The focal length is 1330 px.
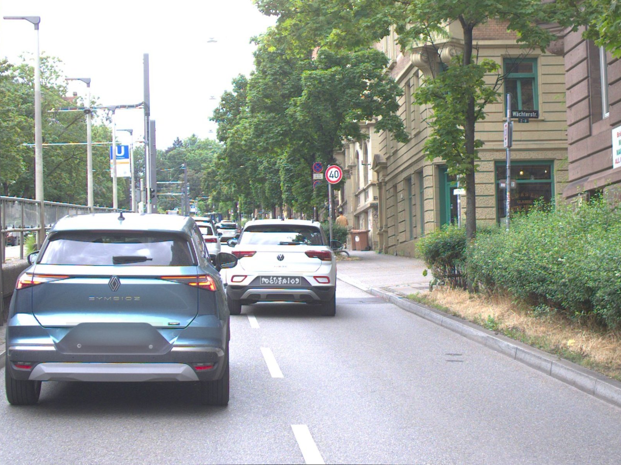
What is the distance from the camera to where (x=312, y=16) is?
68.2ft

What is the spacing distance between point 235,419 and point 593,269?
4.39m

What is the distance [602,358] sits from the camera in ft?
43.1

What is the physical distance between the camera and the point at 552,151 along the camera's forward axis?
42.9 m

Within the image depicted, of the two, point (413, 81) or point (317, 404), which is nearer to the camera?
point (317, 404)

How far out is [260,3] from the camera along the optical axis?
20.5 metres

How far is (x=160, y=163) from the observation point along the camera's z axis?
62.3 m

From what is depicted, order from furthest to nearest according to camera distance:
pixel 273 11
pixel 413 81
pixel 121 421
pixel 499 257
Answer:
pixel 413 81
pixel 273 11
pixel 499 257
pixel 121 421

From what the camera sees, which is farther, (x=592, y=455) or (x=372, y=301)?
(x=372, y=301)

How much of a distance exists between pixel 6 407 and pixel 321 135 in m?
36.7

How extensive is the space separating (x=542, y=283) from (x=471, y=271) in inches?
156

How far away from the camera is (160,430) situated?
9.66 meters

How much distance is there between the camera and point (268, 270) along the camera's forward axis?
20352 mm

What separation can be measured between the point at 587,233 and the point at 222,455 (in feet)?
23.4

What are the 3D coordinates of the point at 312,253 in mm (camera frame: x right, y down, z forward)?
(35, 315, 20365)

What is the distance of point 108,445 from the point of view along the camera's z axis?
8900 mm

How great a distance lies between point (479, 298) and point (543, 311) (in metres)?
4.04

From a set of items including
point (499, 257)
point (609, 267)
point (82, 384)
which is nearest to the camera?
point (82, 384)

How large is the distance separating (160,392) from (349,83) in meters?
35.7

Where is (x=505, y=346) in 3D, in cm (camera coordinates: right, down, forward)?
(234, 136, 1603)

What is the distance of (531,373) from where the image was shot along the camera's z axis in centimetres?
1367

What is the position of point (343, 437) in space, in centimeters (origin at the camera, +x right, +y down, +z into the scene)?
(23, 144, 943)

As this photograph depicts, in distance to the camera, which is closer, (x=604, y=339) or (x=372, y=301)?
(x=604, y=339)
